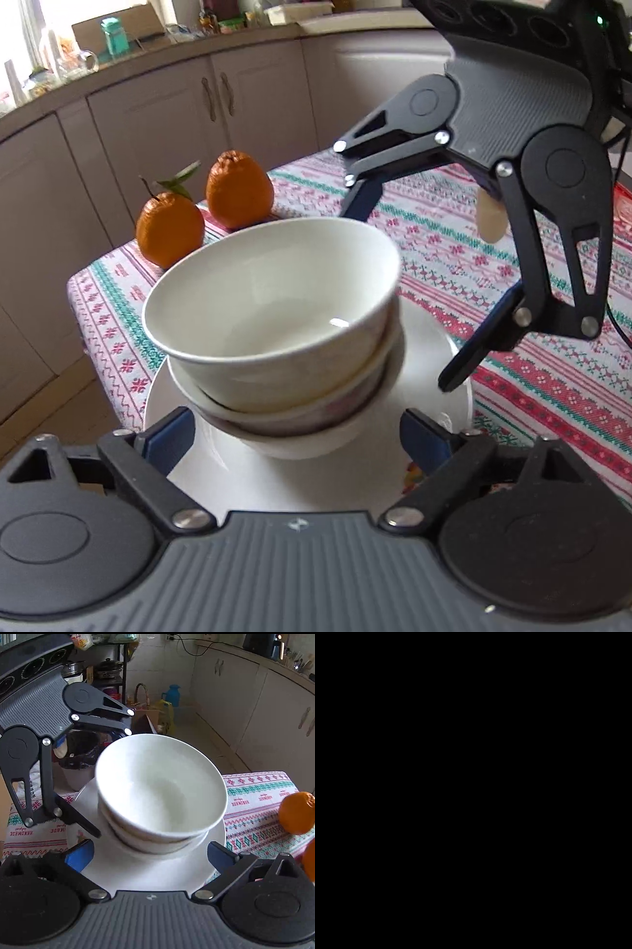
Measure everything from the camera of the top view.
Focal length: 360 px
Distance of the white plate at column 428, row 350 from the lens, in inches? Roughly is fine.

~9 inches

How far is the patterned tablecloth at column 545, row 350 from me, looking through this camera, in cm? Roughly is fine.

~24 centimetres

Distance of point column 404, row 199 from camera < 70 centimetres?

yep

